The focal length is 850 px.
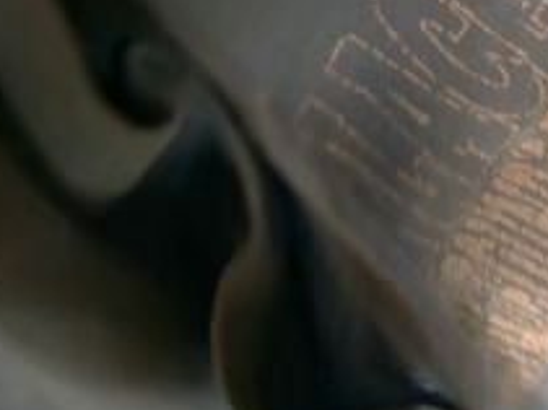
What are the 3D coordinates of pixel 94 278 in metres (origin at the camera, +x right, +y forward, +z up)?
(-0.019, 0.101, -0.008)

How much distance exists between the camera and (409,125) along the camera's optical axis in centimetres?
9.3

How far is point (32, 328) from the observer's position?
0.341 feet

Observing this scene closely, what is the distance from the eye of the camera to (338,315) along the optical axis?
104 millimetres

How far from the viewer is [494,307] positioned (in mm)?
107

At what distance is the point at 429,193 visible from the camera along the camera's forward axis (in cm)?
9.8

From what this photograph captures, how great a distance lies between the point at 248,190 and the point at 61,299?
0.024m

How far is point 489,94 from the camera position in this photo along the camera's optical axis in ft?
0.300

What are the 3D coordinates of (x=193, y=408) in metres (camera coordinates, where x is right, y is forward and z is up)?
(-0.009, 0.110, -0.025)

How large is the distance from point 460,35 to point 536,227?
0.090ft

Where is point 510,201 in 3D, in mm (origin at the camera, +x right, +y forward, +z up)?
(28, 99, 0)

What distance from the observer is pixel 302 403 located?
0.110 meters

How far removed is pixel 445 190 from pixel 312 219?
16mm

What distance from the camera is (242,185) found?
0.095 meters

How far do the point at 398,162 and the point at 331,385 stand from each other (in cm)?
3.2

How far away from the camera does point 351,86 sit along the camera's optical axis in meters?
0.091
